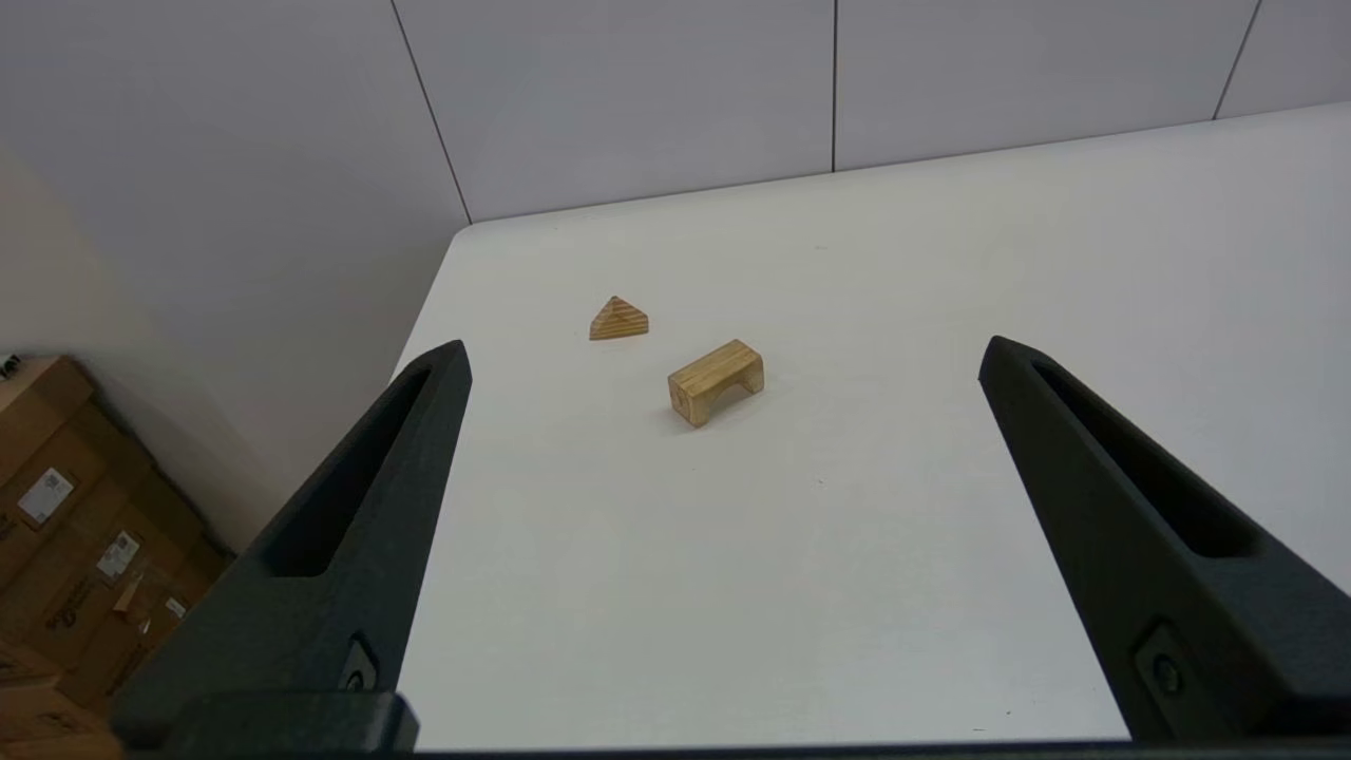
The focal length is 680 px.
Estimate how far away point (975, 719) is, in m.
0.300
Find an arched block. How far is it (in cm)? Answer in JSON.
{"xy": [715, 381], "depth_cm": 44.8}
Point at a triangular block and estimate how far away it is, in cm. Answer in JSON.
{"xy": [617, 318], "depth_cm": 54.7}
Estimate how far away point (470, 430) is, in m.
0.482
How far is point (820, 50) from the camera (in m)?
0.646
